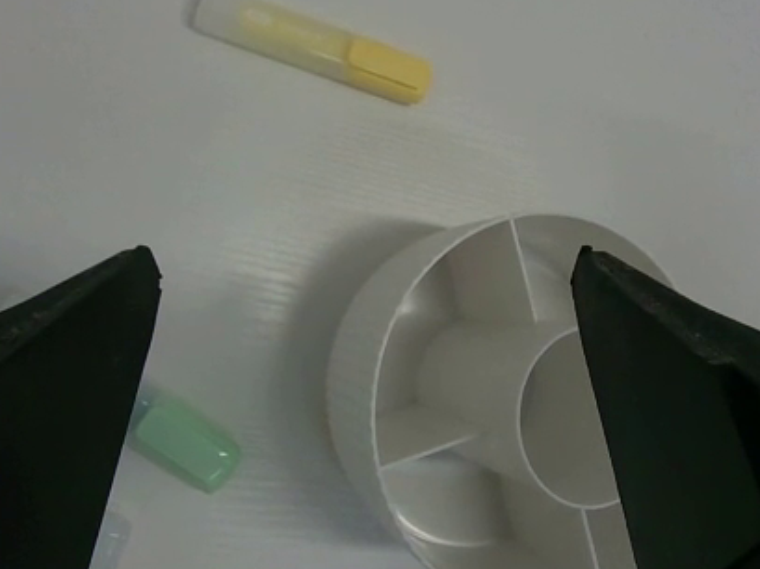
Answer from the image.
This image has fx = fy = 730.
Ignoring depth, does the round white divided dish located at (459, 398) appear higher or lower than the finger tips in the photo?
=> lower
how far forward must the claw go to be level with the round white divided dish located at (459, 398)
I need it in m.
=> 0.036 m
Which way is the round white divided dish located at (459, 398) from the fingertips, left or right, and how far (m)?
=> 0.032 m right
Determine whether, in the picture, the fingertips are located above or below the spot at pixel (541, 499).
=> above
